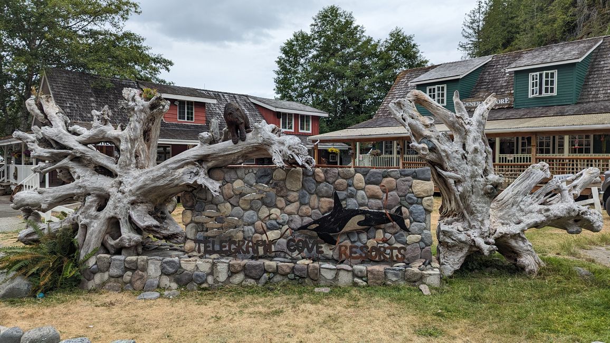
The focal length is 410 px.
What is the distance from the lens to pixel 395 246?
592cm

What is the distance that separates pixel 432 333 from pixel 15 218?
13495 millimetres

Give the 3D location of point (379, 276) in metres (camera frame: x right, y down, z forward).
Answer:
(1.04, 1.46, 5.74)

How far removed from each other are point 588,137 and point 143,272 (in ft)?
63.6

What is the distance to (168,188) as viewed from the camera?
6.31 meters

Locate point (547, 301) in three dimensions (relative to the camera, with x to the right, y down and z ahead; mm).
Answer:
(2984, 1594, 5098)

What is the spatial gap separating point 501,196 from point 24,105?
27360mm

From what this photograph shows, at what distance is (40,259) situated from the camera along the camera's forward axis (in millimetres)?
6059

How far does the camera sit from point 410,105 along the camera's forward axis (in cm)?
638

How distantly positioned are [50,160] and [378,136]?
46.6 feet

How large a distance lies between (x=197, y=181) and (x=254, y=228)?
1106mm

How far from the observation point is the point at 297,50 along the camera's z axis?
36.9m

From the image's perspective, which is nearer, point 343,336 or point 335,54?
point 343,336

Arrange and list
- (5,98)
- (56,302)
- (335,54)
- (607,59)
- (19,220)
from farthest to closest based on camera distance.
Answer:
(335,54) > (5,98) > (607,59) > (19,220) > (56,302)

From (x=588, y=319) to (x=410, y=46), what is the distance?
3231 centimetres

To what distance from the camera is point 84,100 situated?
19.3 metres

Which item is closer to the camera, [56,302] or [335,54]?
[56,302]

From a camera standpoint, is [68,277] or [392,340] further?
[68,277]

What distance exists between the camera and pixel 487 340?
163 inches

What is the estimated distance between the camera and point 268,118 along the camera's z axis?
26719 millimetres

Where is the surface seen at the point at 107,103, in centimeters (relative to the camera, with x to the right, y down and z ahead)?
(-939, -322, 1969)

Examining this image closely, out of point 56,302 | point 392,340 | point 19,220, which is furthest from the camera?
point 19,220

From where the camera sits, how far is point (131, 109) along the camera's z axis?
21.1 feet
